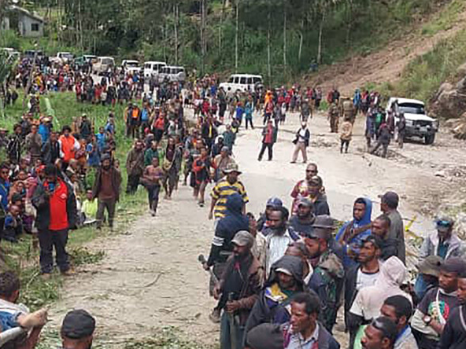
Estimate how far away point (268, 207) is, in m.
7.297
